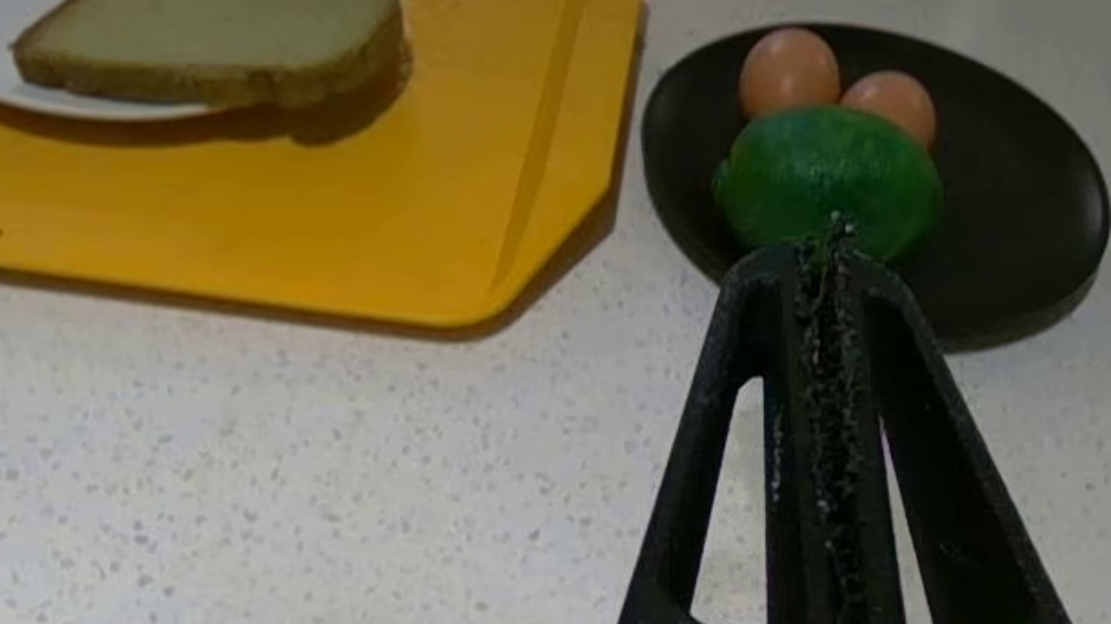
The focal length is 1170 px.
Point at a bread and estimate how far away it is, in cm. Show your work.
Position in the image: (204, 24)
Edges: (56, 6), (403, 44)
Size in the image = sqrt((403 - 56)^2 + (44 - 6)^2) = 349 px
Actual size: about 14.3 cm
Distance = focal length * actual size / size in the image = 1170 * 14.3 / 349 = 47.9 cm
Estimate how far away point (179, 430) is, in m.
0.384
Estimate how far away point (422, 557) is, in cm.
36.5
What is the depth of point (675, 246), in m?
0.476
